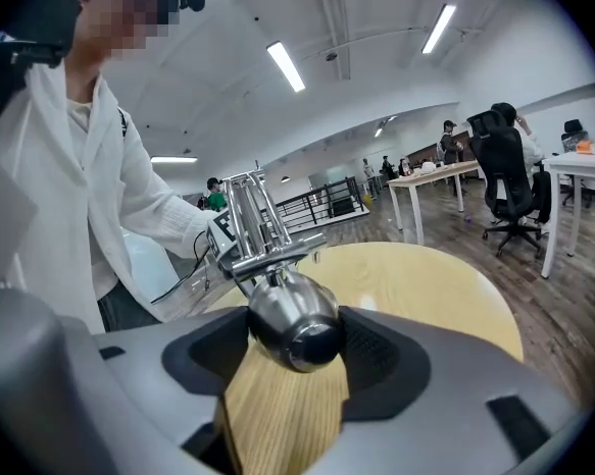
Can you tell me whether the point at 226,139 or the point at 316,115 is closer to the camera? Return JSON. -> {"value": "point at 316,115"}
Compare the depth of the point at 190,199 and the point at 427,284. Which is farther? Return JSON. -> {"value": "point at 190,199"}
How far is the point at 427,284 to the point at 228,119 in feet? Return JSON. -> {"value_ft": 16.4}
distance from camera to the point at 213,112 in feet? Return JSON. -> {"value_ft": 9.5}
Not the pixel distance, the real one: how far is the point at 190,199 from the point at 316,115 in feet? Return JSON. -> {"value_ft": 15.4}
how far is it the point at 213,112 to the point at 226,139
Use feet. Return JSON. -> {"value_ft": 3.8}
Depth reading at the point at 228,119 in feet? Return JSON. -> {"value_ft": 10.9}
